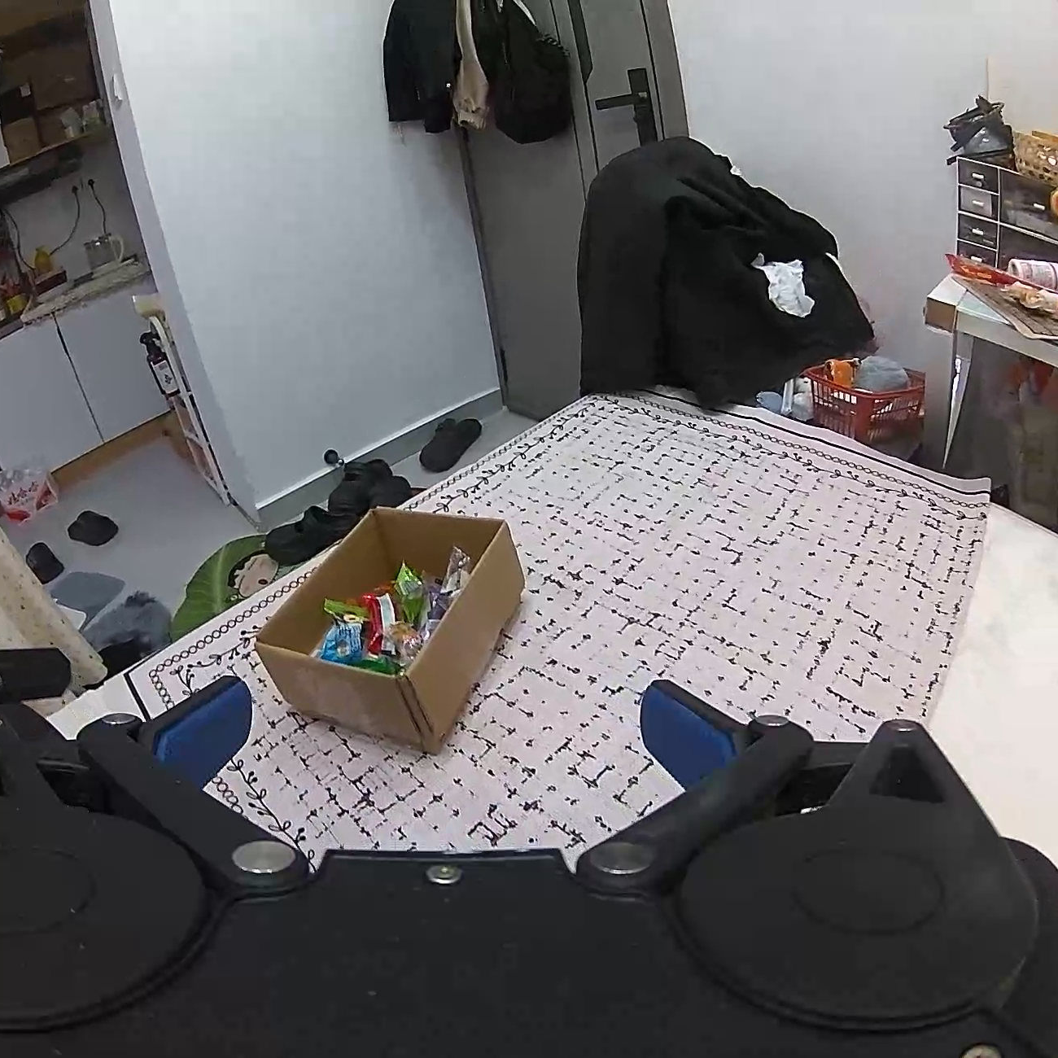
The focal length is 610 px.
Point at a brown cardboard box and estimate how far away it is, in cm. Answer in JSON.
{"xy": [415, 706], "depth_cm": 42.7}
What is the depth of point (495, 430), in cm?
193.6
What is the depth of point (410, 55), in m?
1.200
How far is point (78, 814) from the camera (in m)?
0.056
